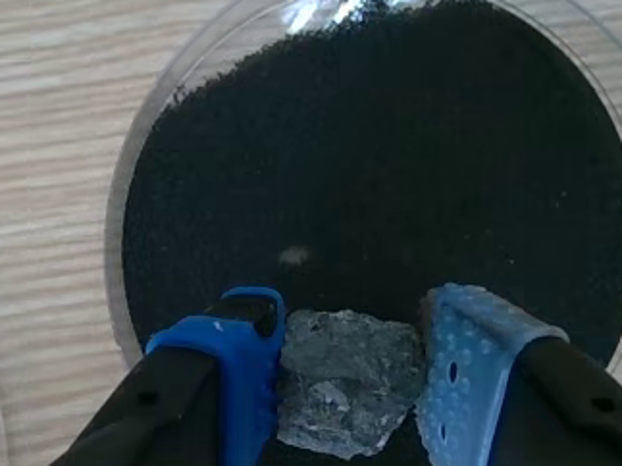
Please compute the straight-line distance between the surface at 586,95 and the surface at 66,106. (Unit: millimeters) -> 86 millimeters.
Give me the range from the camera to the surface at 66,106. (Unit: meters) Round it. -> 0.12 meters.
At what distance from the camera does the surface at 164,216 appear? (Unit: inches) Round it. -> 5 inches.
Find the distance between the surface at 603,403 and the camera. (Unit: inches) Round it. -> 4 inches.
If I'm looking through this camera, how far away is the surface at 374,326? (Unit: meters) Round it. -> 0.13 meters.
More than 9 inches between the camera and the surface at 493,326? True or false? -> False.
